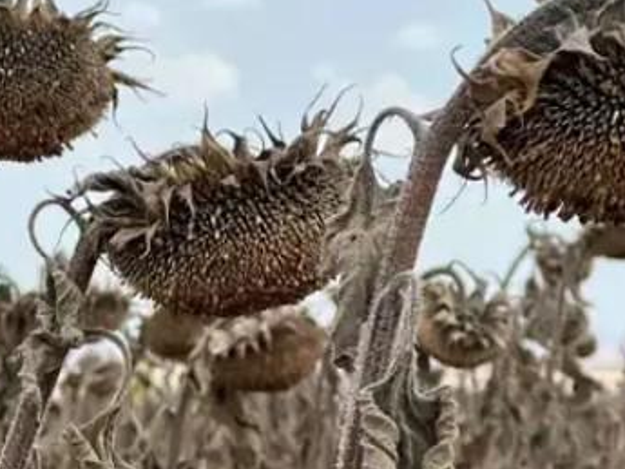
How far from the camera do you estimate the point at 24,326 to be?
6.38m

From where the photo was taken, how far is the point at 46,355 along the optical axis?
10.0 feet

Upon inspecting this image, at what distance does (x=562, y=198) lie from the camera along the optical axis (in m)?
2.45

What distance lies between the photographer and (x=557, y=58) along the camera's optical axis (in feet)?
7.70

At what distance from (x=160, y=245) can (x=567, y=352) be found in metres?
6.06

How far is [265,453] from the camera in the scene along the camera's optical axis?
10.3 m

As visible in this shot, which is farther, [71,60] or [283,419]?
[283,419]

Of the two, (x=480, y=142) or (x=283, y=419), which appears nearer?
(x=480, y=142)

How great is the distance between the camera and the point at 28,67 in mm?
3280

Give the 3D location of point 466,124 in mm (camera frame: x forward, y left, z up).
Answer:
(2409, -170, 122)

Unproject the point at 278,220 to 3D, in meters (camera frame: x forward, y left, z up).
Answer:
(2.93, 0.05, 0.02)

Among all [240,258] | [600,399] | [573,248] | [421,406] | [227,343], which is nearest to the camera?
[421,406]

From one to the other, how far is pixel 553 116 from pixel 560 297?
5.65 meters

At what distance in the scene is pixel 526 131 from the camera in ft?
7.84

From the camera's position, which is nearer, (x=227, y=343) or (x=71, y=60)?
(x=71, y=60)

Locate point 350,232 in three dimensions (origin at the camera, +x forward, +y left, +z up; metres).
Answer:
(2.45, -0.04, 0.00)

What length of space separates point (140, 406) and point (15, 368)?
695cm

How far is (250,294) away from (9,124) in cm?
53

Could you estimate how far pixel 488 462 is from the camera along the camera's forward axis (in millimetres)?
9619

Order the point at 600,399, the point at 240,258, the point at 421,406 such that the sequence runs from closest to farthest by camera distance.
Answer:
the point at 421,406, the point at 240,258, the point at 600,399

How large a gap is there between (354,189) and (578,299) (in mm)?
6081

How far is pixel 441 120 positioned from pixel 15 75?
3.42 ft

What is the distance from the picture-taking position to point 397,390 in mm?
2344
